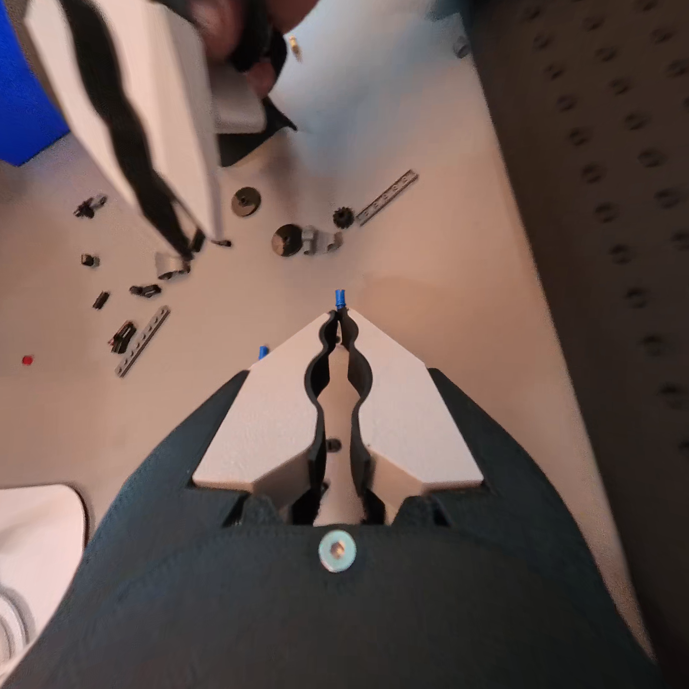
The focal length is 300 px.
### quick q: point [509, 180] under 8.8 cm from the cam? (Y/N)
N.

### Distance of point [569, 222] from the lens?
15 cm.

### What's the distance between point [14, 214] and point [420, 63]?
41 cm.

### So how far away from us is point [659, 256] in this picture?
13 cm.

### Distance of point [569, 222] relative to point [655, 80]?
8 cm.

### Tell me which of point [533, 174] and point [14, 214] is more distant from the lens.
Point [14, 214].

